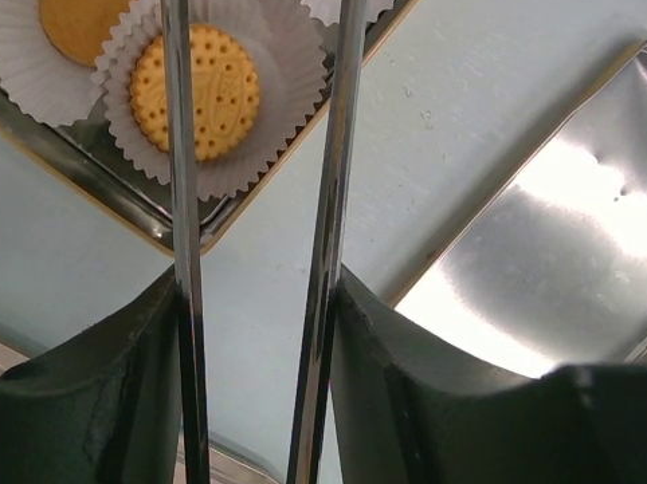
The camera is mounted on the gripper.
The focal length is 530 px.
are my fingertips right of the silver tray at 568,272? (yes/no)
no
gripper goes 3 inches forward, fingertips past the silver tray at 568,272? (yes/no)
yes
